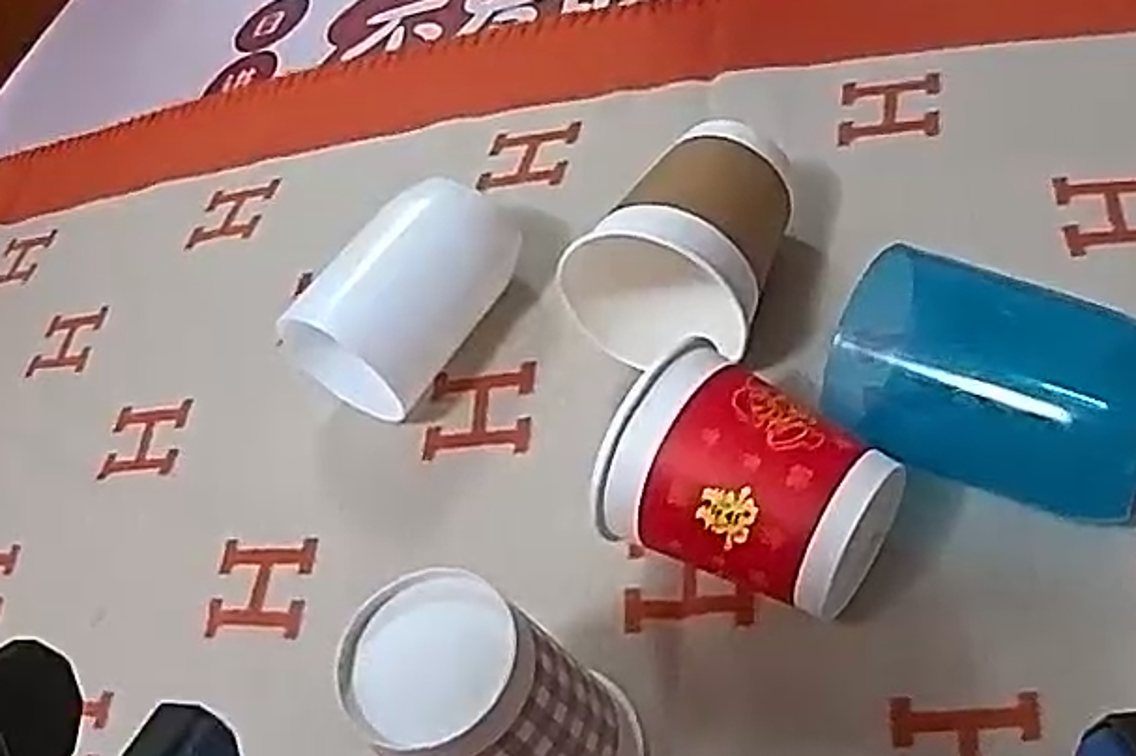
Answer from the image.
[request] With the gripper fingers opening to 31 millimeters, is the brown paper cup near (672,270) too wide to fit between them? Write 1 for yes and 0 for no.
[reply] 1
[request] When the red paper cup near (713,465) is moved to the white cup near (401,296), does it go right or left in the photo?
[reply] left
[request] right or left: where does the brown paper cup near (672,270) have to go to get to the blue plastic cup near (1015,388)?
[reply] right
